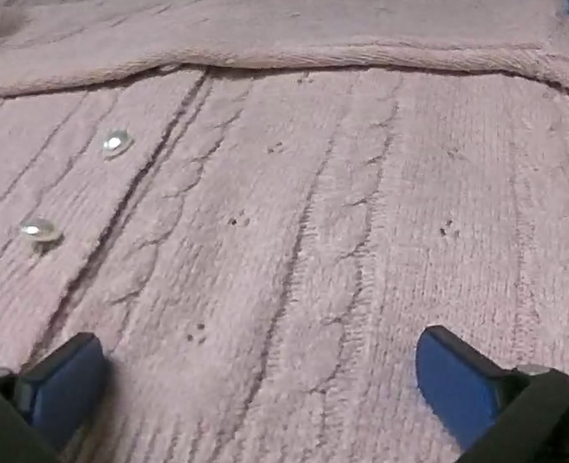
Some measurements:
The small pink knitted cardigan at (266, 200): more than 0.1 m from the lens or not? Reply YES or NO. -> YES.
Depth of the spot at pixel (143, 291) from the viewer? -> Depth: 0.176 m.
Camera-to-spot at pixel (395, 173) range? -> Approximately 0.208 m.
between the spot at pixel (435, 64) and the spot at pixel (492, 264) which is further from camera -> The spot at pixel (435, 64), I'd say.
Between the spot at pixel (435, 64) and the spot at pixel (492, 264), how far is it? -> ~0.121 m
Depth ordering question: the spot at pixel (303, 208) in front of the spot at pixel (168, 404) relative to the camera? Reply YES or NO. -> NO.
